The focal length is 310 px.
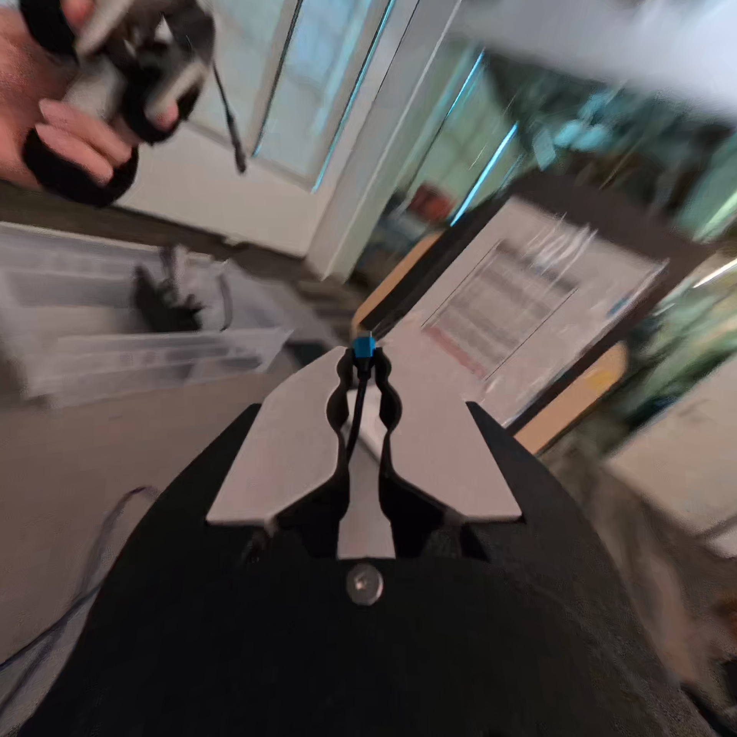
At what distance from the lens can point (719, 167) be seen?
115.57 inches

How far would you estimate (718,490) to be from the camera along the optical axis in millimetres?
2835

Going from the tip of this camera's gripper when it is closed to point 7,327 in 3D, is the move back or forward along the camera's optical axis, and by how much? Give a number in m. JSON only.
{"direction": "forward", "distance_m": 0.168}

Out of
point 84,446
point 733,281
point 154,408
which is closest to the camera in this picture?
point 84,446

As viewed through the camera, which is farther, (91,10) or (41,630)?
(41,630)

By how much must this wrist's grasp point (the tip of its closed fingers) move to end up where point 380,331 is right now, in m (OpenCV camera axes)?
(0.020, -0.054, 0.359)

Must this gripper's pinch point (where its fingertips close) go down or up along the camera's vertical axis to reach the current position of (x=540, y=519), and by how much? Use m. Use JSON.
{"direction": "down", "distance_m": 0.038}

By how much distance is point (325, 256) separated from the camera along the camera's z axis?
3.52 metres

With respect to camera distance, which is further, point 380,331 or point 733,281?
point 733,281

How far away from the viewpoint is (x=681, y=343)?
3.71 metres

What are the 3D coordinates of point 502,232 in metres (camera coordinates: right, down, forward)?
(0.195, -0.198, 0.450)

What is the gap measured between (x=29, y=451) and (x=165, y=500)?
13.62 inches

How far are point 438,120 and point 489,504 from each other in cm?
481.9

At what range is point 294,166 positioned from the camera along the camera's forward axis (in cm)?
298.2

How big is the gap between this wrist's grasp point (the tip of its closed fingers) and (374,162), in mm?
3534

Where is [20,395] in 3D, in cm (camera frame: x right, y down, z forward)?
(-35.4, 2.8, 31.5)

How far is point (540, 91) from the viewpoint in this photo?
333.6cm

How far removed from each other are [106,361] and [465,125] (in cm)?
514.6

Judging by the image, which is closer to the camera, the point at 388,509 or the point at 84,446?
the point at 388,509

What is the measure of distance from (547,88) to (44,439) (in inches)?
174.88

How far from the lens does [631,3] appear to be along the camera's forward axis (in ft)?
6.47

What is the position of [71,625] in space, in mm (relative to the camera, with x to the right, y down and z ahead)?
(-210, 181, 219)

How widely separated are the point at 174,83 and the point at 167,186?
2918 millimetres

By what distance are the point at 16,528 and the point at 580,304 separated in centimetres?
60.0

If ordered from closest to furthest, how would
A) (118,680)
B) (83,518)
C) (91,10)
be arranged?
(118,680) < (91,10) < (83,518)

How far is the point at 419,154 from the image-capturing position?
3.88m

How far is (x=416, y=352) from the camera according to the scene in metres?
0.47
